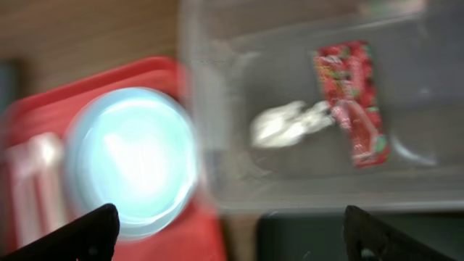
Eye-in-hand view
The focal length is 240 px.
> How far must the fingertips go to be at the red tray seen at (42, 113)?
~15.3 inches
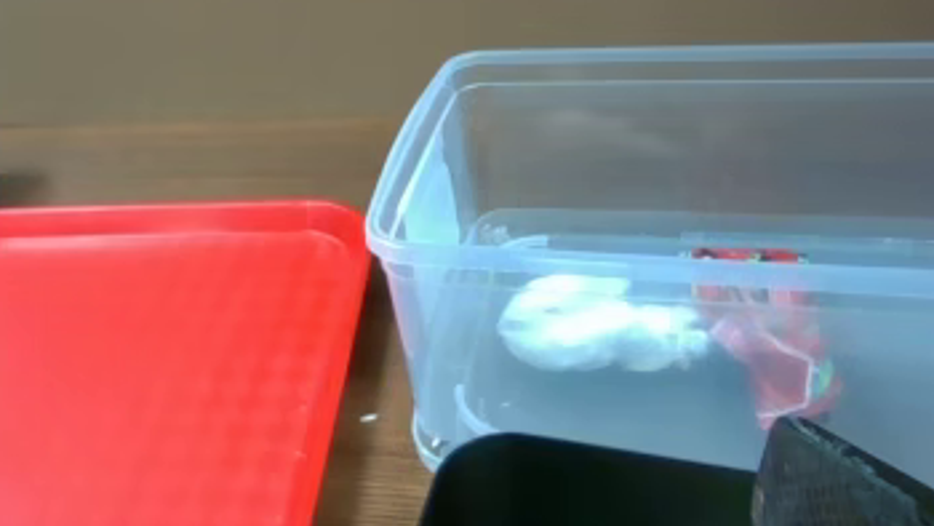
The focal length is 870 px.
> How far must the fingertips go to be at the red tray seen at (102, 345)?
~13.9 inches
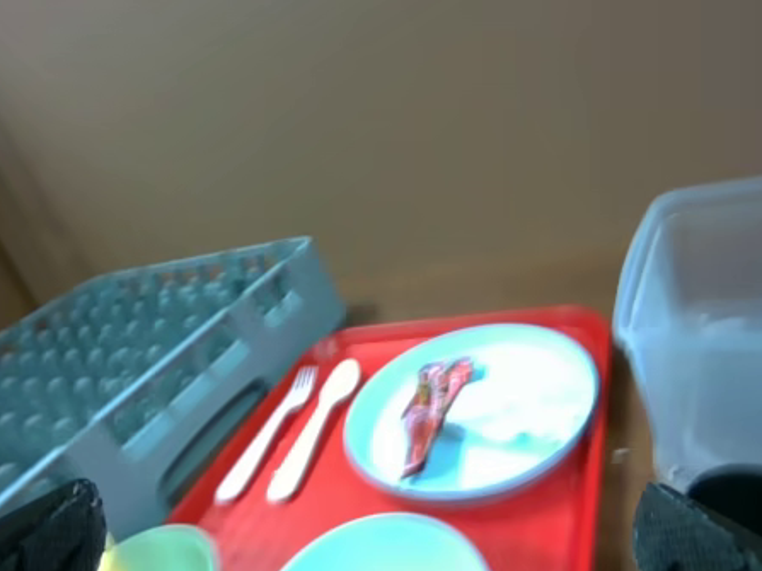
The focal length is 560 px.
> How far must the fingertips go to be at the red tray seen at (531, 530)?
~9.8 inches
